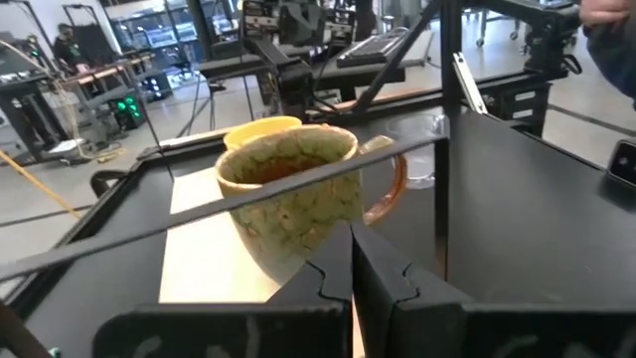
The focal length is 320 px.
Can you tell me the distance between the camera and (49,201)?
118.36 inches

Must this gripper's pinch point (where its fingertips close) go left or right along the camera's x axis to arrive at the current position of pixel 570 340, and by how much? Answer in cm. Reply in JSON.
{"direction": "right", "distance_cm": 1.7}

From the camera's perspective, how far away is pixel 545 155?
1.525 feet

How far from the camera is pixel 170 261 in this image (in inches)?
13.59

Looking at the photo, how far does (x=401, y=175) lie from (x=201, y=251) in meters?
0.233

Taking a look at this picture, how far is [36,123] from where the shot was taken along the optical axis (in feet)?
12.614

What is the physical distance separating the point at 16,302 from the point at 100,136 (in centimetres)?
476.4

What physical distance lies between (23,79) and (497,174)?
4689mm

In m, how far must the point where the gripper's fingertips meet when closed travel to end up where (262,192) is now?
0.047

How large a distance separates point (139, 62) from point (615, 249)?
5.349m

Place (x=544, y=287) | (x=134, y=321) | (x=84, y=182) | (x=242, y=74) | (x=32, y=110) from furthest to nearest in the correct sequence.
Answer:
(x=32, y=110), (x=84, y=182), (x=242, y=74), (x=544, y=287), (x=134, y=321)

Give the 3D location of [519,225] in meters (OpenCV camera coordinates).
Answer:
(0.219, 0.048, 0.352)

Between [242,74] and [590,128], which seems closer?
[242,74]

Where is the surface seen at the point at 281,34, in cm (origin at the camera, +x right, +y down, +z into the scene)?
(-6.1, -23.2, 50.2)

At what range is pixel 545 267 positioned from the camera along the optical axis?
0.297m

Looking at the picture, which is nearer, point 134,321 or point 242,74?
point 134,321

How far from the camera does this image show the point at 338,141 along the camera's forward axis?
251 mm

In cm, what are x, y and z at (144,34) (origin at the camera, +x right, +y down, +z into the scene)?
(-243.7, -204.5, 441.0)

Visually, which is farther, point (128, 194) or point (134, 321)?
point (128, 194)

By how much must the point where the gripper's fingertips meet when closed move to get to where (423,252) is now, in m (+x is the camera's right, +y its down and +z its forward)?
(0.100, 0.056, 0.234)

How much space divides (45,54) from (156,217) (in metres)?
4.465

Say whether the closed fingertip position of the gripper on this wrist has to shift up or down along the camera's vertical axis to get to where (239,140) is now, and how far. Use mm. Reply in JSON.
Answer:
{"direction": "up", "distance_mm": 67}

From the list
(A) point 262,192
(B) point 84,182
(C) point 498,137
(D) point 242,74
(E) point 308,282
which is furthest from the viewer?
(B) point 84,182

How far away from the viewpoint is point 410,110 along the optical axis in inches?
29.28

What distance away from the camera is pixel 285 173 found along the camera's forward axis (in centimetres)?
27.7

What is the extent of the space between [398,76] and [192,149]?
59.7 cm

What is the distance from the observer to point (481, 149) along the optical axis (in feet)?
1.698
